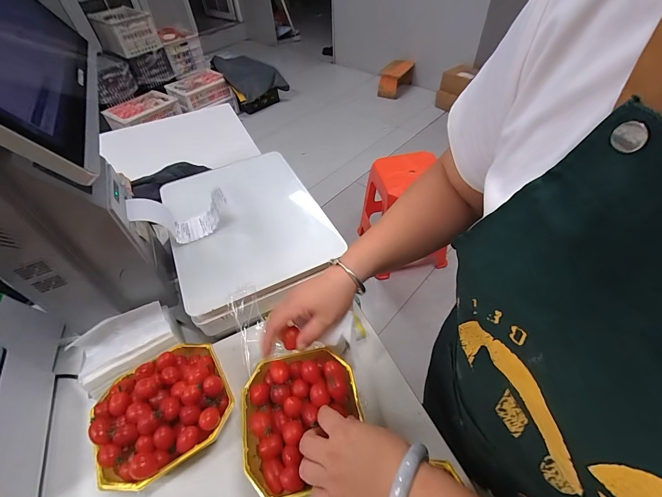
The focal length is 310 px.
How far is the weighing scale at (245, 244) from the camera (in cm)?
56.5
